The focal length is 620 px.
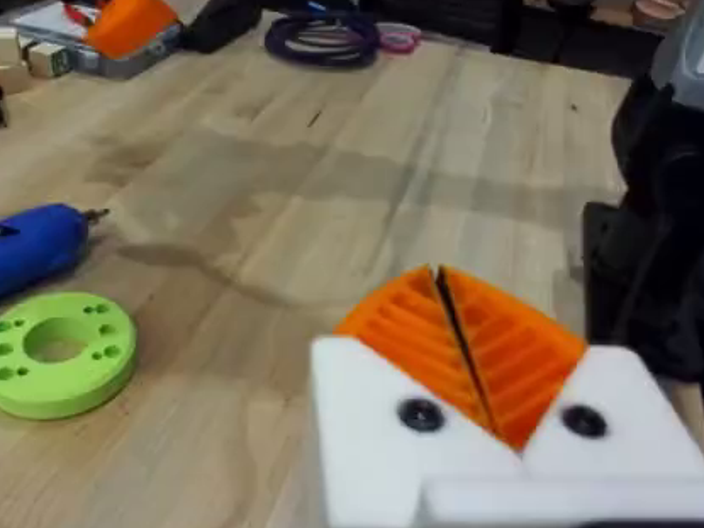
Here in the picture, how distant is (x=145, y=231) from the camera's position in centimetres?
46.7

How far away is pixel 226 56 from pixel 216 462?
60.1 centimetres

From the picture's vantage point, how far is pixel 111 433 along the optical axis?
1.056 feet

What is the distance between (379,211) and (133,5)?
285mm

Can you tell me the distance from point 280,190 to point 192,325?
18.5cm

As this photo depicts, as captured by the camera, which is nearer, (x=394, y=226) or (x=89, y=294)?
(x=89, y=294)

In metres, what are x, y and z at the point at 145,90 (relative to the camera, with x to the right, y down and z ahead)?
(-0.231, -0.194, 0.670)

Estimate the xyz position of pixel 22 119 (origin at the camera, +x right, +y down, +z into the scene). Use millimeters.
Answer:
(-326, -143, 582)

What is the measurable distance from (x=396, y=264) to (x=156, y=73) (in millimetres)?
418

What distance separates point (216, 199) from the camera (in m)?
0.518

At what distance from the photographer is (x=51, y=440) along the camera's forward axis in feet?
1.024

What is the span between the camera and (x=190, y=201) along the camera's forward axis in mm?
510

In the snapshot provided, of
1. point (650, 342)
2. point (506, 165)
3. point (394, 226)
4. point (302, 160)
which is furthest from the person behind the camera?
point (506, 165)

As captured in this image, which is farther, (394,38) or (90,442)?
(394,38)

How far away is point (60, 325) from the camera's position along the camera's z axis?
35.8 centimetres

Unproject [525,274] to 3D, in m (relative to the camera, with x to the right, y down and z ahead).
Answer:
(0.132, 0.008, 0.492)

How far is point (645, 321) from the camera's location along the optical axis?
1.416 ft

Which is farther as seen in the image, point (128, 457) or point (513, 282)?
point (513, 282)

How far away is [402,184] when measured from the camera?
578 millimetres

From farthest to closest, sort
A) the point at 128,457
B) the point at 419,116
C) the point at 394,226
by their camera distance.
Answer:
the point at 419,116 > the point at 394,226 > the point at 128,457

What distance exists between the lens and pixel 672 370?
415mm

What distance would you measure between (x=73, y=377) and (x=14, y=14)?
23.48 inches

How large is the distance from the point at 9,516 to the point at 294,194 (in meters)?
0.337
